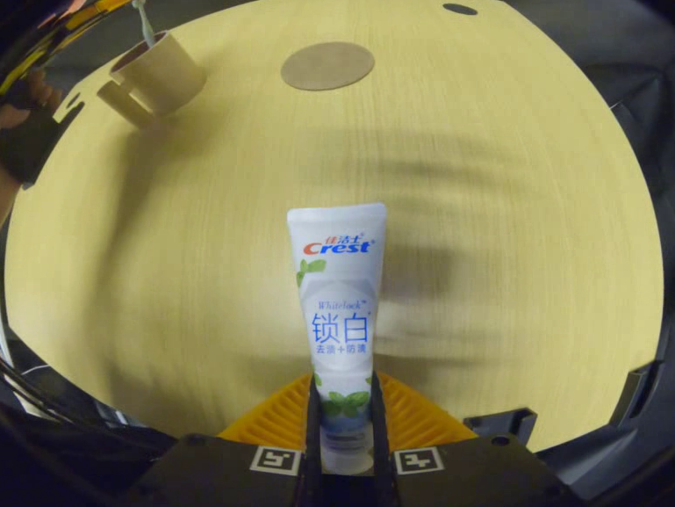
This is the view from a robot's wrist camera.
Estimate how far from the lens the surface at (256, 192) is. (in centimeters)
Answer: 18.0 cm from the camera.
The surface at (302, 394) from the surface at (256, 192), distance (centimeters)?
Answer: Approximately 14.1 cm.
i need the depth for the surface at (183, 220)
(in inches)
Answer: Estimated at 7.4 in.
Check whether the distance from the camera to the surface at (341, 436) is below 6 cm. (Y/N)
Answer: N.
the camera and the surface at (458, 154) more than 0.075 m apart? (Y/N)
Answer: Y.
